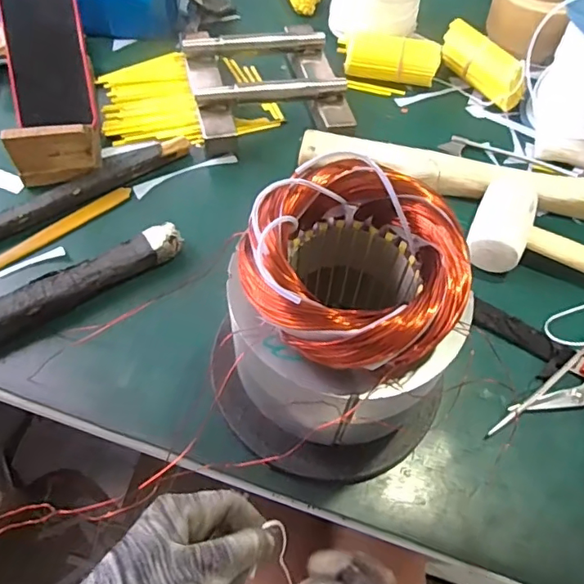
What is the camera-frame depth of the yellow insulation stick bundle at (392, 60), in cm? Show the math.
Opposite edges: (346, 51), (440, 64)
Actual size across the view ≈ 12.2 cm
Apparent size = √((440 − 346)² + (64 − 51)²) = 95 px
Focal length ≈ 540 px
Distance from the camera = focal length × actual size ÷ apparent size = 540 × 12.2 ÷ 95 = 69.3 cm
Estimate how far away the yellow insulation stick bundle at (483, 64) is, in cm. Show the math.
Opposite edges: (443, 37), (523, 94)
Actual size across the view ≈ 12.5 cm
Apparent size = √((523 − 443)² + (94 − 37)²) = 98 px
Distance from the camera = focal length × actual size ÷ apparent size = 540 × 12.5 ÷ 98 = 68.9 cm
